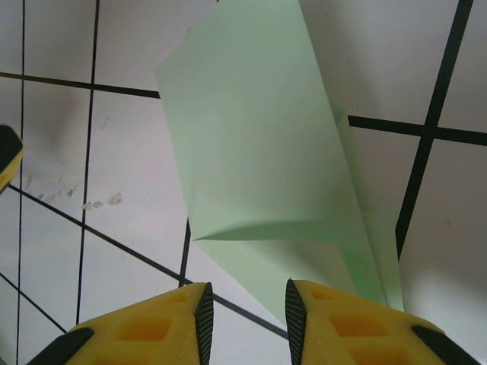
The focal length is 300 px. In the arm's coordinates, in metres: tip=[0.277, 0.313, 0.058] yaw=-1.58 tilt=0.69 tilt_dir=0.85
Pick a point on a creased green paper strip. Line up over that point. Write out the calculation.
Creased green paper strip: pixel (264, 175)
Spot straight below the gripper: (304, 260)
Gap right in the image: about -0.018 m
Gap up in the image: about 0.038 m
Image right, in the arm's axes = (cos(yaw), sin(yaw)) = (cos(-1.58), sin(-1.58)) = (-0.009, -1.000)
Image up, in the arm's axes = (-sin(yaw), cos(yaw)) = (1.000, -0.009)
Move = gap right * image right + gap up * image up = -0.018 * (-0.009, -1.000) + 0.038 * (1.000, -0.009) = (0.038, 0.018) m
New position = tip + move = (0.277, 0.313) + (0.038, 0.018) = (0.315, 0.331) m
Distance to move = sqrt(0.038^2 + 0.018^2) = 0.042 m
Lined up already (within 0.02 m)? 0.042 >= 0.02, so no
